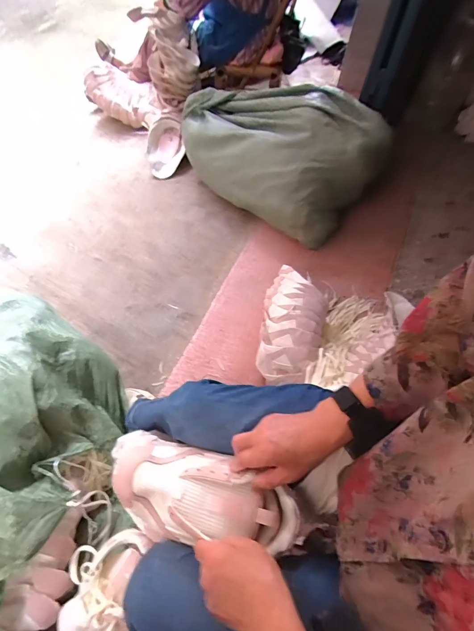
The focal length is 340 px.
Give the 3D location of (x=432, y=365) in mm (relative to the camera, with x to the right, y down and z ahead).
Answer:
(198, 51, 341)

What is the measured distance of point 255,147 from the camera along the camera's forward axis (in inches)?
41.21

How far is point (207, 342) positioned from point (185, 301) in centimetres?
17.5

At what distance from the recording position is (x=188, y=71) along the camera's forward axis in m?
1.377

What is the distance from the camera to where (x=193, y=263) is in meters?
1.210

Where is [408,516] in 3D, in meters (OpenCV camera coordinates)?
(0.155, 0.182, 0.305)

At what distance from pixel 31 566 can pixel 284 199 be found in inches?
44.26

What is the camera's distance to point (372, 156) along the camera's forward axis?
1.096m

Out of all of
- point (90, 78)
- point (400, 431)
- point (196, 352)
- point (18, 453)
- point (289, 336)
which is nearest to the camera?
point (400, 431)

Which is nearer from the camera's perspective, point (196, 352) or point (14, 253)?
point (196, 352)

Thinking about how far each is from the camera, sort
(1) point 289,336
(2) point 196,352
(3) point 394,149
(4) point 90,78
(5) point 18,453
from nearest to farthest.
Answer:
1. (5) point 18,453
2. (1) point 289,336
3. (2) point 196,352
4. (3) point 394,149
5. (4) point 90,78

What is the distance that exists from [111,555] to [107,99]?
181.8 centimetres

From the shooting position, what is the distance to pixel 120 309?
1.110m

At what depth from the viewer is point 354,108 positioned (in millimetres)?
1115

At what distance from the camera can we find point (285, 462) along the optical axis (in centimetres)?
37.2

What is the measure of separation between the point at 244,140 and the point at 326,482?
111.6 centimetres

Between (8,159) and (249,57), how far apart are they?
119.5 cm

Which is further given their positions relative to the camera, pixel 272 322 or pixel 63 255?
pixel 63 255

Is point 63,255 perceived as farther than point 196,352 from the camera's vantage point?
Yes

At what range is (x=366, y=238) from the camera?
126.7 centimetres

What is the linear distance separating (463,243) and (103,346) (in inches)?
51.44

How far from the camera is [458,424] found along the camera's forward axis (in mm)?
281

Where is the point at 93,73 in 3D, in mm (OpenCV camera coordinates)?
(-671, -1135, 1578)
